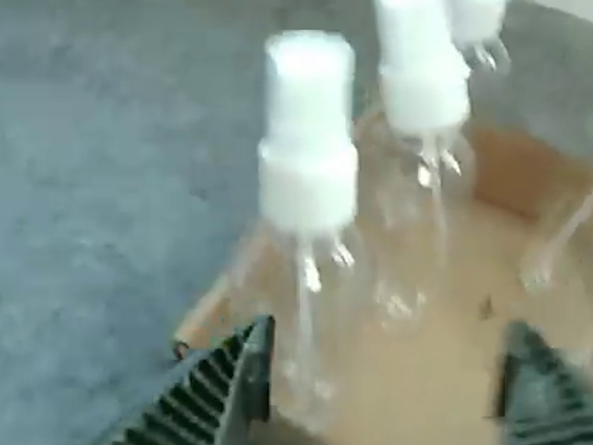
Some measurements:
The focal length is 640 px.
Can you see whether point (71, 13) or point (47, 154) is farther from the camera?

Probably point (71, 13).

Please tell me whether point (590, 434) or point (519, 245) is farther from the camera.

I'd go with point (519, 245).

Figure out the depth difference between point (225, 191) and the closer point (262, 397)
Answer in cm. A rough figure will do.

About 19 centimetres.

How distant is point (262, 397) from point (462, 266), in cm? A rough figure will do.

Roughly 18 centimetres in a straight line.

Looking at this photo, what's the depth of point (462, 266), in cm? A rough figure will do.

Roughly 27 centimetres.

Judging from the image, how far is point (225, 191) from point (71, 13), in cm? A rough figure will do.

I'd say 17 centimetres.

